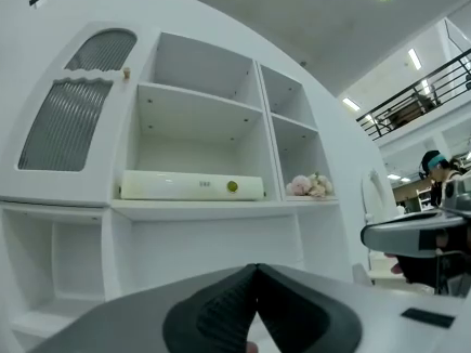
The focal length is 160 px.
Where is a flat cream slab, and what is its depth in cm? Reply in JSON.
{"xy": [193, 186], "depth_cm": 33.4}
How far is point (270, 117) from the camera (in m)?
0.53
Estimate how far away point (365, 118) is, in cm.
396.7
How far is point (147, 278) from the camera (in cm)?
40.6
